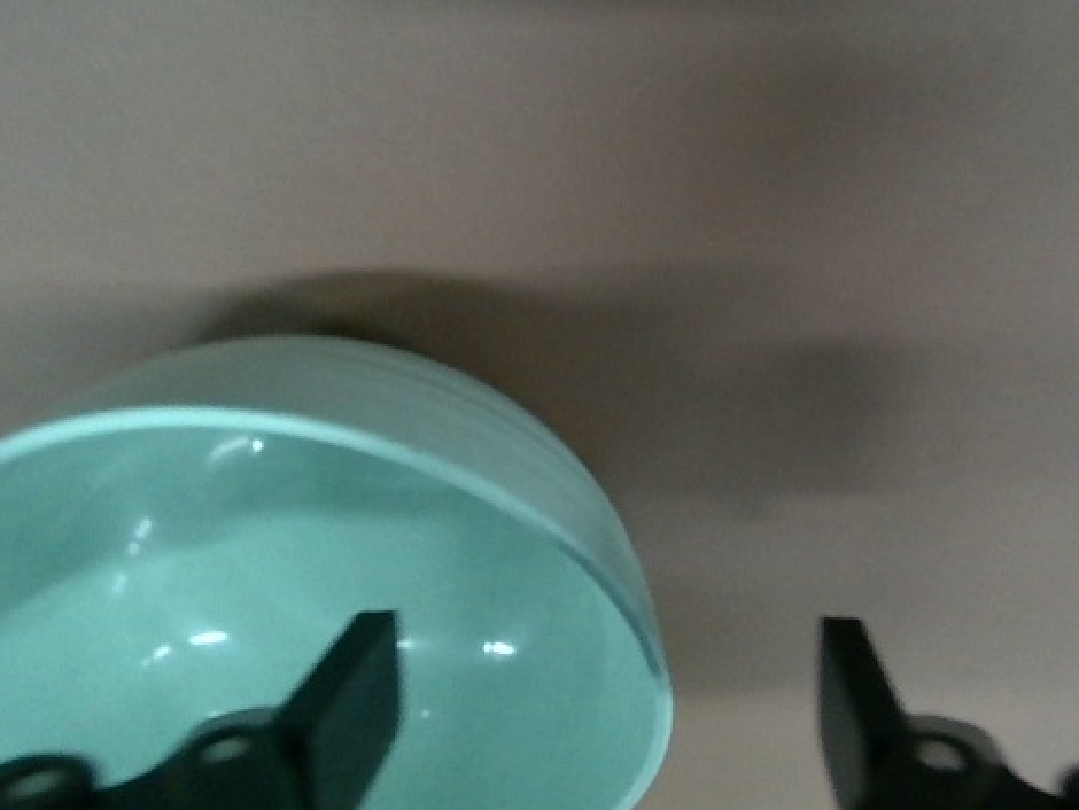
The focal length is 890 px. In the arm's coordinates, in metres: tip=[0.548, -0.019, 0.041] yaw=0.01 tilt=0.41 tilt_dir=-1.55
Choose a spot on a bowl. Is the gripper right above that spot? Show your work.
Bowl: at (154, 554)
Spot straight below the gripper: (623, 483)
Gap right in the picture ≈ -0.100 m
Gap up in the picture ≈ -0.002 m
Picture right, in the arm's axes = (cos(yaw), sin(yaw)) = (cos(0.01), sin(0.01)) = (1.000, 0.010)
Picture up, in the arm's axes = (-sin(yaw), cos(yaw)) = (-0.010, 1.000)
Move = gap right × picture right + gap up × picture up = -0.100 × (1.000, 0.010) + (-0.002) × (-0.010, 1.000) = (-0.100, -0.003) m
Target = tip + move = (0.548, -0.019) + (-0.100, -0.003) = (0.448, -0.022) m
Length of the move = √((-0.100)² + (-0.003)²) = 0.100 m
Lined up (within 0.02 m)? 0.100 ≥ 0.02, so no
